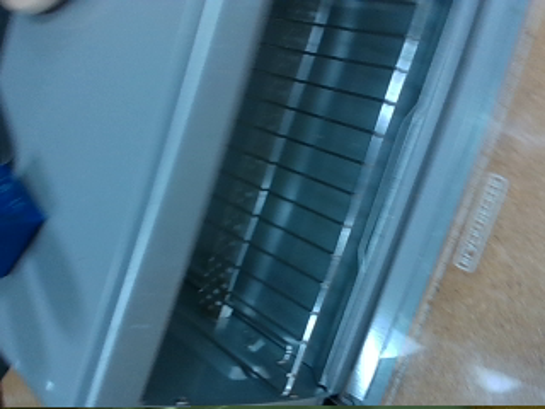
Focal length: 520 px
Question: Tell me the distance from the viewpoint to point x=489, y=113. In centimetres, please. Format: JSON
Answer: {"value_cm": 32.2}

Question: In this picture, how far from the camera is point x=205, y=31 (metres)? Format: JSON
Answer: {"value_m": 0.217}

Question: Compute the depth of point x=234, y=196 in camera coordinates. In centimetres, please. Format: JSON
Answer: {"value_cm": 40.2}

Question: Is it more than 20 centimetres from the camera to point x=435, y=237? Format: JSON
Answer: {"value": true}

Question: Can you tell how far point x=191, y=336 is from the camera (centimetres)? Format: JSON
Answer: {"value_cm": 34.3}

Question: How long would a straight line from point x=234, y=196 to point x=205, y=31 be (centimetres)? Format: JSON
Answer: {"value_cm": 19.6}

